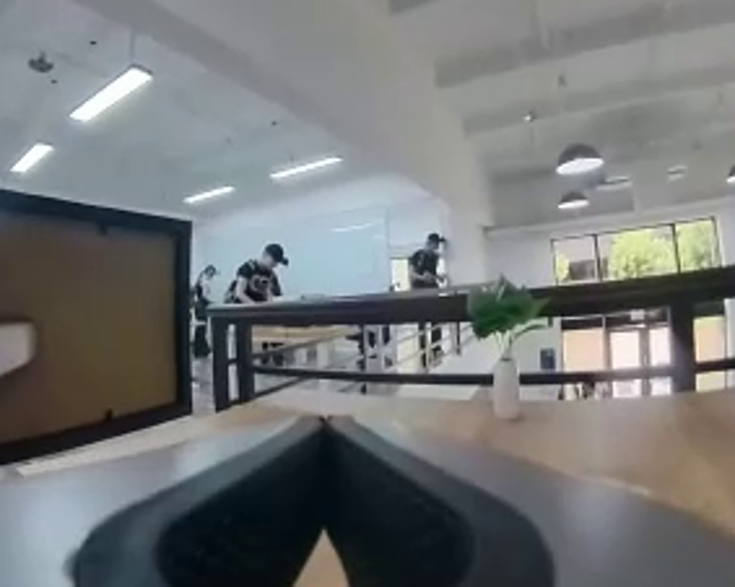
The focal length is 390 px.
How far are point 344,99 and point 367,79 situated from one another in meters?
0.533

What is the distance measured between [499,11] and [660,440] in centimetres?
412.4

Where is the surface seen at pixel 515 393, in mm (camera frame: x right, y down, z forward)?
(306, 211, 802)

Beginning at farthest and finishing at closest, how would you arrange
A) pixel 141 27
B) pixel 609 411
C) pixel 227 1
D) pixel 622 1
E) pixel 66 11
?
pixel 622 1 > pixel 66 11 > pixel 227 1 > pixel 141 27 > pixel 609 411

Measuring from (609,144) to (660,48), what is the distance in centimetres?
196.1

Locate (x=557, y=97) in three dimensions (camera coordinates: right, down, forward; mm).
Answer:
(2621, -2544, 4649)

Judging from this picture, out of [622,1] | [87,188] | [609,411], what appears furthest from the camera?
[87,188]

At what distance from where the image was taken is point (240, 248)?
19.914 feet

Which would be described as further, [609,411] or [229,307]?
[229,307]

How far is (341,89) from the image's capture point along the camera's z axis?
241.1 centimetres

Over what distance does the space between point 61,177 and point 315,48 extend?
4969mm

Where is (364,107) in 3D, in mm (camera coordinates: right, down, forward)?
(0, -1379, 2707)

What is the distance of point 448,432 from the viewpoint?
30.37 inches

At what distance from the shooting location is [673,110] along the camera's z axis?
474.1cm

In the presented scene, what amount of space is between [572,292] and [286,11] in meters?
2.106

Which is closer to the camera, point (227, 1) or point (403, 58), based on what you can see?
point (227, 1)

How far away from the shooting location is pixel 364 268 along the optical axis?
17.849ft

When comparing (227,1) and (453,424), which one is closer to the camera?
(453,424)

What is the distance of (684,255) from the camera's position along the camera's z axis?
529.3cm

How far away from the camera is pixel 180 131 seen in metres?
4.732

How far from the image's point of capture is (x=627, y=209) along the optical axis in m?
5.575

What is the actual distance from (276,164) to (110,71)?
2.900 m

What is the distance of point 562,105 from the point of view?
472.0cm
